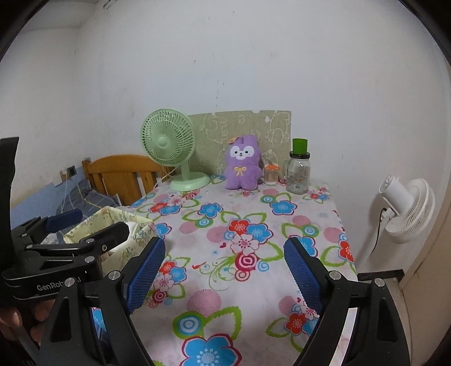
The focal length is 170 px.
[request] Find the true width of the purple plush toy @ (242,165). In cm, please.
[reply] 12.8 cm or so.
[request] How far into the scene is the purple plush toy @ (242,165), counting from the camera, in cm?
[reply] Around 61.8 cm.
